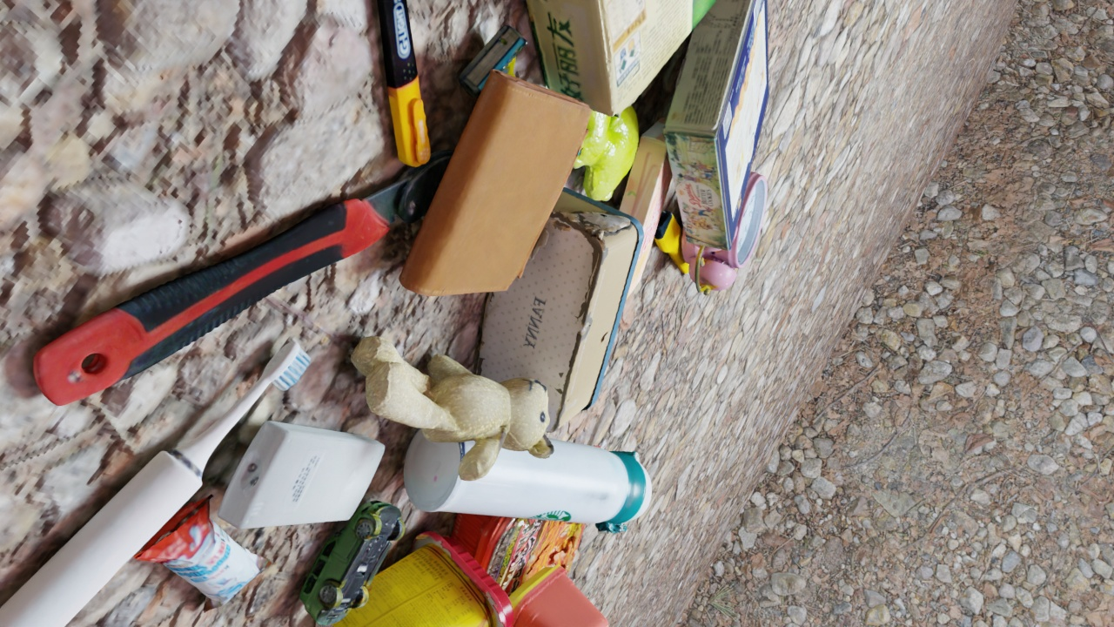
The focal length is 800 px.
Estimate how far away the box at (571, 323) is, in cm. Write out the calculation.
Opposite edges: (622, 212), (552, 429)
True size parallel to the image plane ≈ 16.9 cm
Apparent size = √((622 - 552)² + (429 - 212)²) = 228 px
Distance from the camera = focal length · true size / apparent size = 800 · 16.9 / 228 = 59.3 cm
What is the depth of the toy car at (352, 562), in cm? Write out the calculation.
Opposite edges: (385, 502), (318, 625)
True size parallel to the image plane ≈ 9.7 cm
Apparent size = √((385 - 318)² + (625 - 502)²) = 140 px
Distance from the camera = focal length · true size / apparent size = 800 · 9.7 / 140 = 55.4 cm
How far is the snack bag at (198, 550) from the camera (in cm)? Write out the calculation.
Opposite edges: (168, 521), (235, 595)
True size parallel to the image plane ≈ 5.4 cm
Apparent size = √((235 - 168)² + (595 - 521)²) = 100 px
Distance from the camera = focal length · true size / apparent size = 800 · 5.4 / 100 = 43.2 cm
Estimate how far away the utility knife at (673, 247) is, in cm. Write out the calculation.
Opposite edges: (668, 211), (681, 272)
True size parallel to the image plane ≈ 6.7 cm
Apparent size = √((681 - 668)² + (272 - 211)²) = 62 px
Distance from the camera = focal length · true size / apparent size = 800 · 6.7 / 62 = 86.5 cm
